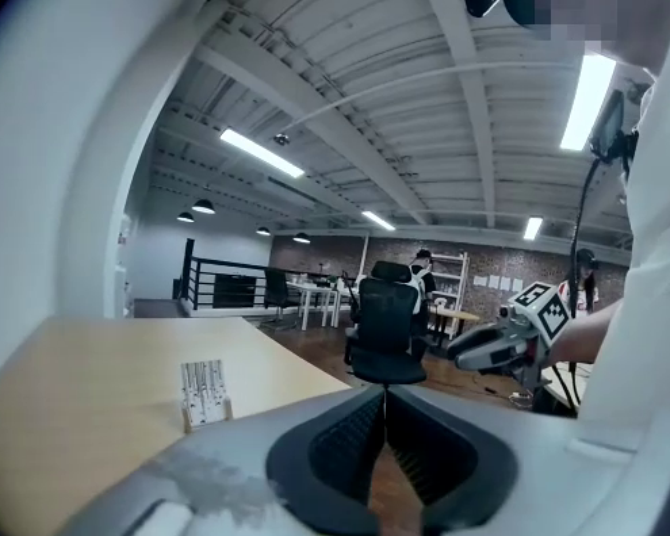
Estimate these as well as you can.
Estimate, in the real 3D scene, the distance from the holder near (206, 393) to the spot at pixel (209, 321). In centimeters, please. 80 centimetres
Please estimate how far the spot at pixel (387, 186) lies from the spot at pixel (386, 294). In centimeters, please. 223 centimetres
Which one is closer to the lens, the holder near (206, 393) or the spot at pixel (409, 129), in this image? The holder near (206, 393)
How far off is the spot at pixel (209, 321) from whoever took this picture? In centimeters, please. 104 centimetres
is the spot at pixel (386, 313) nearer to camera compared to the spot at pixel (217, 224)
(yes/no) Yes
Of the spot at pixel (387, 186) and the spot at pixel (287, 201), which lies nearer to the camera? The spot at pixel (387, 186)
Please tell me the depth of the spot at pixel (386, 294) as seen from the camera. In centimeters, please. 166 centimetres
